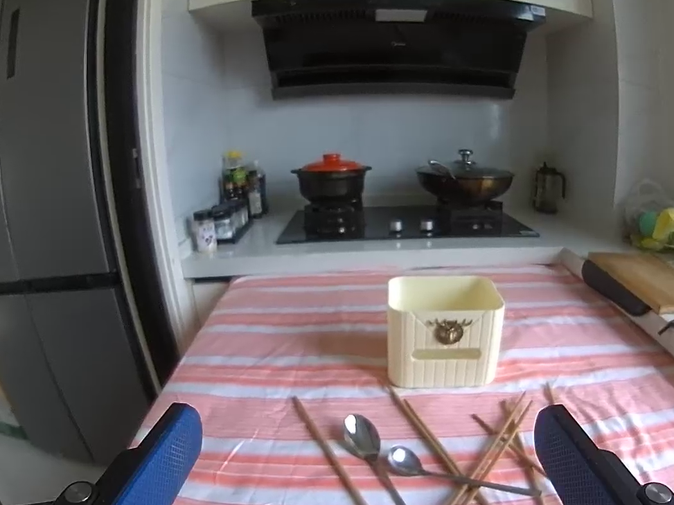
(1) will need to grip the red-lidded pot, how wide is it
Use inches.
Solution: 8.0 in
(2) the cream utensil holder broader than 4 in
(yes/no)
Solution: yes
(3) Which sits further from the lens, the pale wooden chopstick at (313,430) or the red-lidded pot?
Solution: the red-lidded pot
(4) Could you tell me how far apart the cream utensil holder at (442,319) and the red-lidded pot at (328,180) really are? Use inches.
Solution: 30.0 in
